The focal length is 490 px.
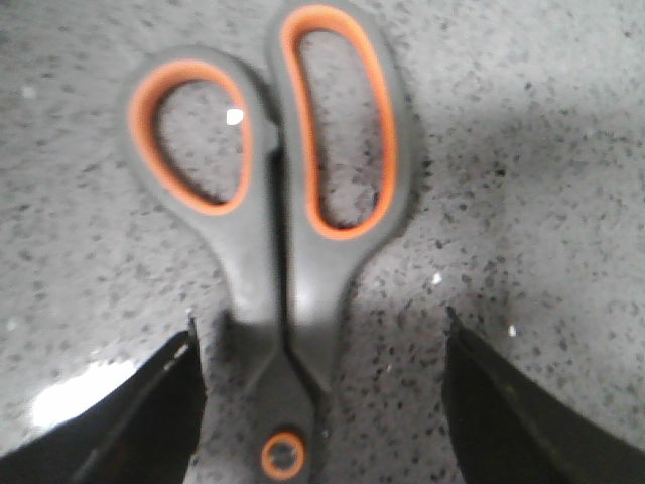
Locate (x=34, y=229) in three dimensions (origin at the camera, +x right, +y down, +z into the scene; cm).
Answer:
(-8.2, -0.1, 14.0)

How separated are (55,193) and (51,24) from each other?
0.167 ft

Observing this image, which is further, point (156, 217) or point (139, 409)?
point (156, 217)

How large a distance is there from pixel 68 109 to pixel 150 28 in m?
0.03

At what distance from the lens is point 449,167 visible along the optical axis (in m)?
0.14

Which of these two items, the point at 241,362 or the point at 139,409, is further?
the point at 241,362

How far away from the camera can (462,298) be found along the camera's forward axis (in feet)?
0.45

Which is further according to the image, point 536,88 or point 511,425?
point 536,88

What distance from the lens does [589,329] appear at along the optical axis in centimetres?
13.8

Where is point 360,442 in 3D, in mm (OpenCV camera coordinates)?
(9, 57, 134)

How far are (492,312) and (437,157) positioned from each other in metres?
0.05

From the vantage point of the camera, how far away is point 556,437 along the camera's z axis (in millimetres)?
68

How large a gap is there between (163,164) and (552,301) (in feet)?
0.38

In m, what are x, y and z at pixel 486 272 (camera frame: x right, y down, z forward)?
(0.045, 0.012, 0.139)

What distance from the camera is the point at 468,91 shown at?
0.478 feet

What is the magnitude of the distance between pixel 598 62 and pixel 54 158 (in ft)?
0.53

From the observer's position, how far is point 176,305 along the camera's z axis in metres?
0.14

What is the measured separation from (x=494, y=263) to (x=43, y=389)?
0.13 meters

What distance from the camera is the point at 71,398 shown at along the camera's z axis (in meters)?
0.13

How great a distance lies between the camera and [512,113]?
14.5 centimetres

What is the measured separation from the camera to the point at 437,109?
0.14 m
